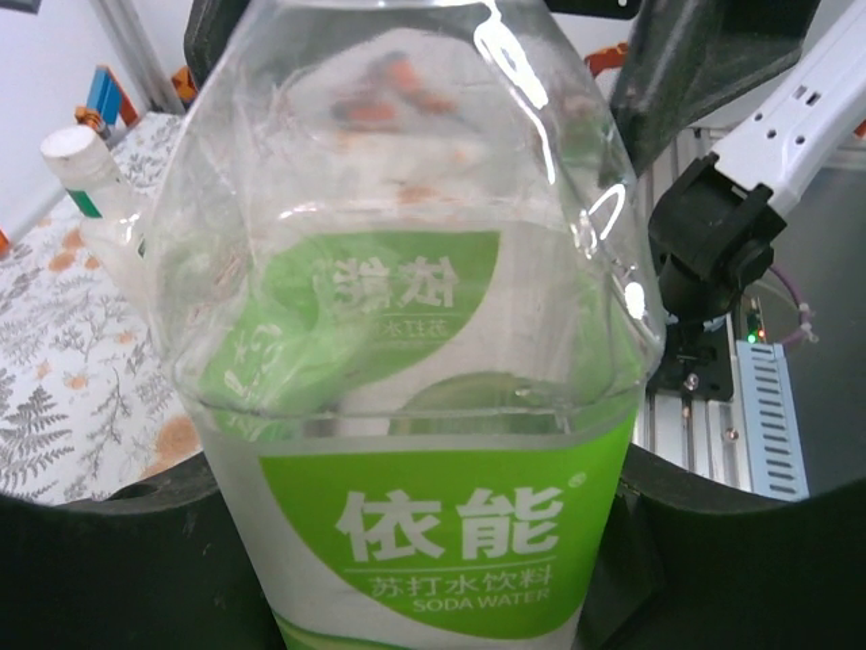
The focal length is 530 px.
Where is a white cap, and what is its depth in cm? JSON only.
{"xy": [76, 155], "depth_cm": 37.3}
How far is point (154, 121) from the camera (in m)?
0.78
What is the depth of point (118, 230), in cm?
42.1
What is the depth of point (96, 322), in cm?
54.2
